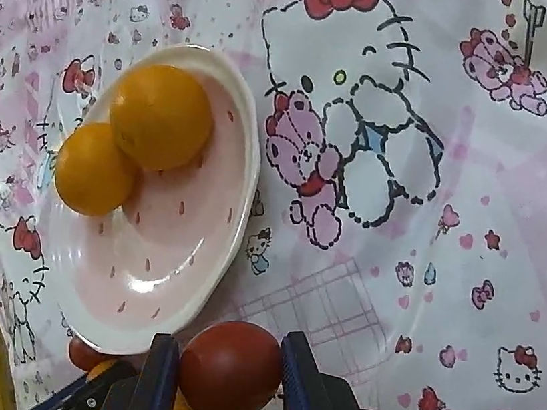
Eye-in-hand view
**If the robot turns its camera a little to the right, does the orange at pixel column 158, row 115 move toward the middle of the view?**
no

**Turning the photo upside down by flipping it top to bottom, on which side would the plate at pixel column 136, row 271 appear, right or left?**
left

**Scanning sideways across the image, starting from which edge, right or left, would the orange at pixel column 158, row 115 turn up sooner?**
left

